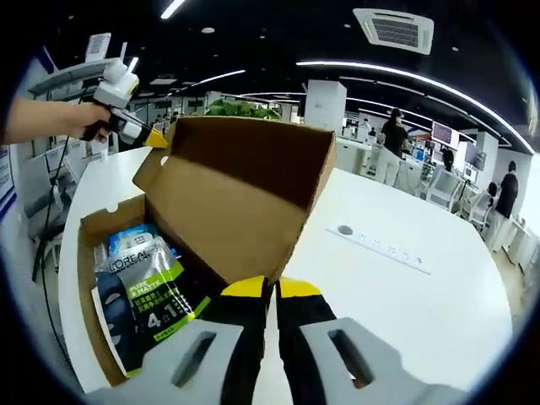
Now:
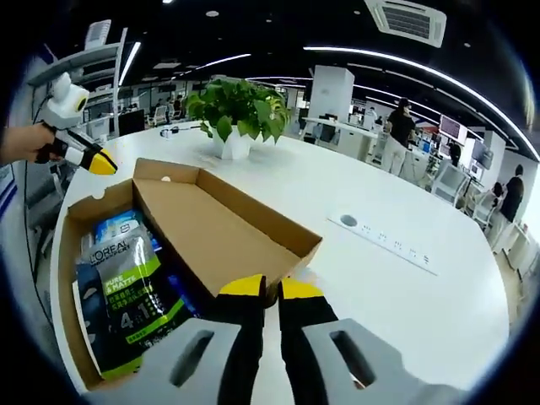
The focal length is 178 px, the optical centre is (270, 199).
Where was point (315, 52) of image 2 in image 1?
[307, 67]
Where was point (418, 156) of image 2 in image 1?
[412, 165]
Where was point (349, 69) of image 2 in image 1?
[341, 82]
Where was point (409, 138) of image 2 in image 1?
[403, 148]
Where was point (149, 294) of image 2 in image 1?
[175, 295]
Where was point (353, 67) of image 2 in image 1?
[345, 80]
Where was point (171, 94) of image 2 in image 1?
[167, 110]
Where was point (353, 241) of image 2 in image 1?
[350, 249]
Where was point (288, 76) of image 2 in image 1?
[281, 91]
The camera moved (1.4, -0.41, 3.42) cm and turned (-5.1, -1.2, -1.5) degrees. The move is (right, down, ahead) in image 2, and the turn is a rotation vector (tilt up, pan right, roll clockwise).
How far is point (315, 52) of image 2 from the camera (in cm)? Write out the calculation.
In image 1: (307, 67)
Lens distortion: too large to triangulate
Estimated depth ≈ 341.3 cm
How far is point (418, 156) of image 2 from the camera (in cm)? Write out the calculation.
In image 1: (412, 165)
Lens distortion: too large to triangulate
Estimated depth ≈ 187.9 cm
